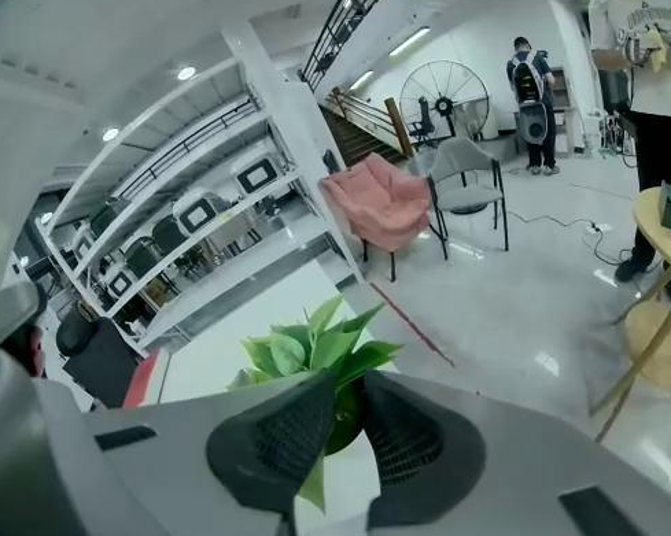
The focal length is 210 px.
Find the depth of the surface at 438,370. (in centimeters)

92.1

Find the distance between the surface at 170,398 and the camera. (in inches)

17.2

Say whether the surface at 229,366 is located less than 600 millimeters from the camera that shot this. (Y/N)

Y

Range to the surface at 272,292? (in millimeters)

627

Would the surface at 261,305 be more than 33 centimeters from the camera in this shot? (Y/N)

Y

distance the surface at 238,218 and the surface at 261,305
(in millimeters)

2626

